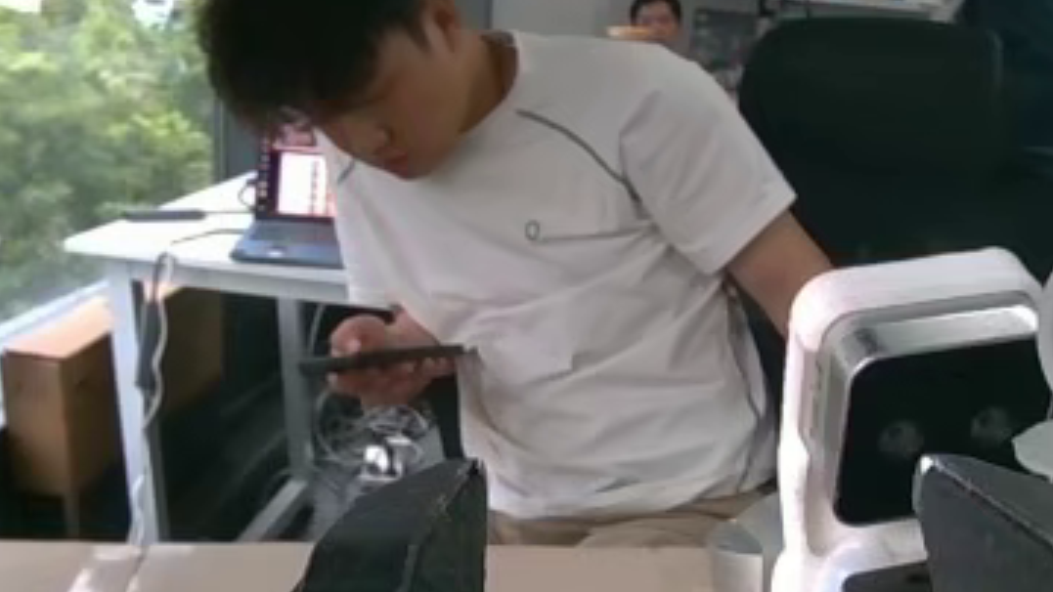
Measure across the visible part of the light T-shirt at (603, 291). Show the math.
Physical size ≈ 42.3 cm
Opposite edges: (489, 117), (734, 490)
Apparent size = √((734 - 489)² + (490 - 117)²) = 446 px
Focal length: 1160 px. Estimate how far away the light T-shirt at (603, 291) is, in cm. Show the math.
Distance = focal length · physical size / apparent size = 1160 · 42.3 / 446 = 110.0 cm
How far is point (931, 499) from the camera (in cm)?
10.5
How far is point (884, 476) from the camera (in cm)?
20.4
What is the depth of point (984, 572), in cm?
8.9
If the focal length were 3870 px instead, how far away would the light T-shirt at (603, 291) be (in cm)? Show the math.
Distance = focal length · physical size / apparent size = 3870 · 42.3 / 446 = 367.0 cm
